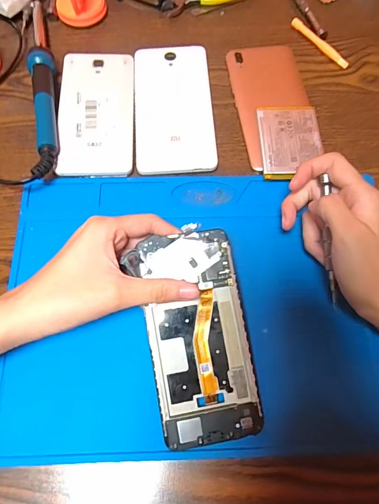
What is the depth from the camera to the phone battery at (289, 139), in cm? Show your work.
Edges: (289, 108), (289, 179)
True size across the line of sight: about 6.8 cm
Size in the image = 179 - 108 = 71 px
Focal length: about 350 px
Depth = focal length * true size / size in the image = 350 * 6.8 / 71 = 33.5 cm
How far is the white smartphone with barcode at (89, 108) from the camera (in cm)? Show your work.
Edges: (96, 53), (93, 176)
True size across the line of sight: about 12.1 cm
Size in the image = sqrt((96 - 93)^2 + (176 - 53)^2) = 123 px
Depth = focal length * true size / size in the image = 350 * 12.1 / 123 = 34.4 cm
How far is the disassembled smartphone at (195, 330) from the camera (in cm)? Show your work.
Edges: (181, 228), (234, 440)
True size across the line of sight: about 16.0 cm
Size in the image = sqrt((234 - 181)^2 + (440 - 228)^2) = 219 px
Depth = focal length * true size / size in the image = 350 * 16.0 / 219 = 25.6 cm
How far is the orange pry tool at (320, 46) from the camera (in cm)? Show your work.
Edges: (292, 20), (347, 67)
True size across the line of sight: about 8.0 cm
Size in the image = sqrt((347 - 292)^2 + (67 - 20)^2) = 72 px
Depth = focal length * true size / size in the image = 350 * 8.0 / 72 = 38.9 cm
